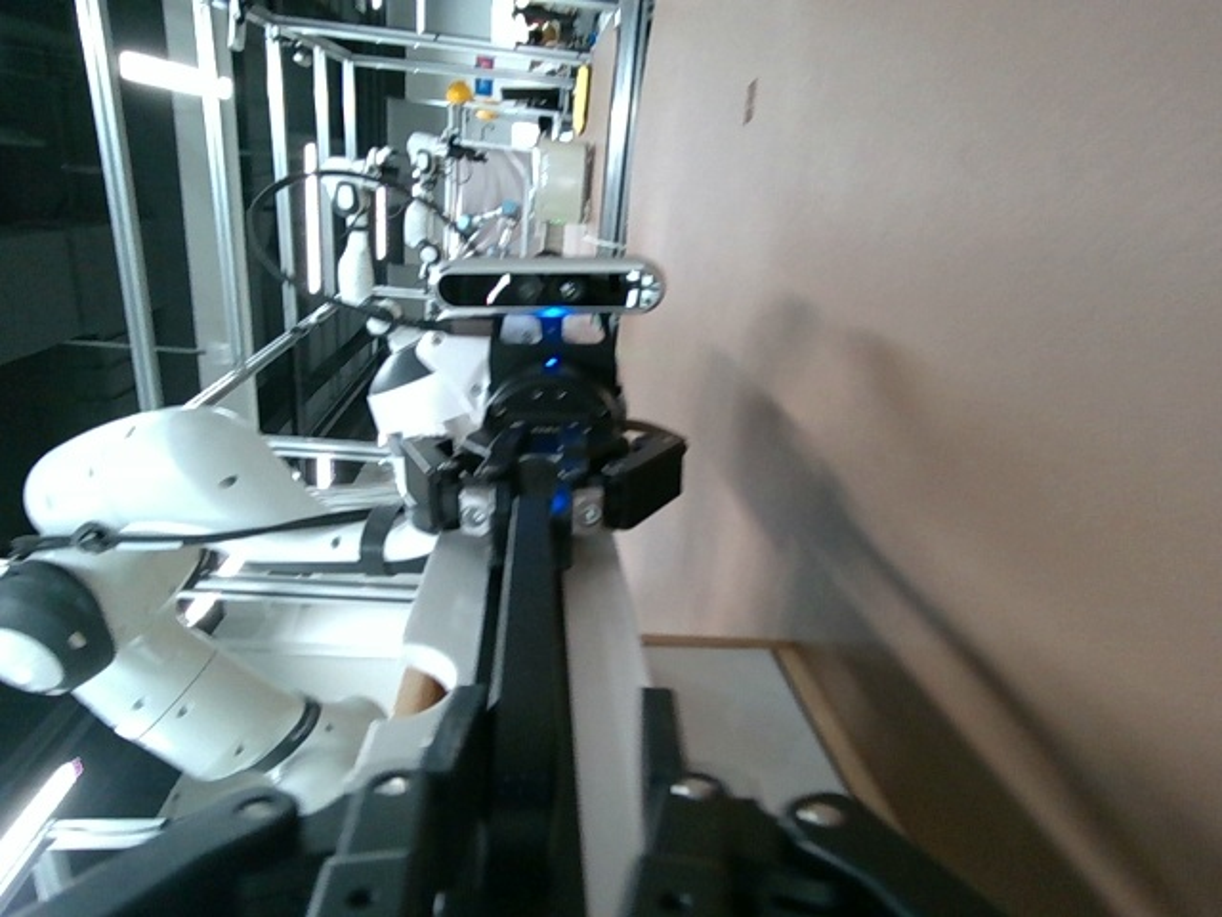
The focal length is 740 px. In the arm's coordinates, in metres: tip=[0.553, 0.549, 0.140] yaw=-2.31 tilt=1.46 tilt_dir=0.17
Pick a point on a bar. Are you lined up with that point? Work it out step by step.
Bar: at (529, 633)
Going straight down, the gripper lands at: (1144, 734)
Gap right in the image ~ -0.002 m
Gap up in the image ~ 0.023 m
Image right, in the arm's axes = (cos(yaw), sin(yaw)) = (cos(-2.31), sin(-2.31)) = (-0.674, -0.739)
Image up, in the arm's axes = (-sin(yaw), cos(yaw)) = (0.739, -0.674)
Move = gap right * image right + gap up * image up = -0.002 * (-0.674, -0.739) + 0.023 * (0.739, -0.674) = (0.018, -0.014) m
Goal = tip + move = (0.553, 0.549) + (0.018, -0.014) = (0.571, 0.535) m
Distance to move = sqrt(0.018**2 + (-0.014)**2) = 0.023 m
Lined up (within 0.02 m)? 0.023 >= 0.02, so no
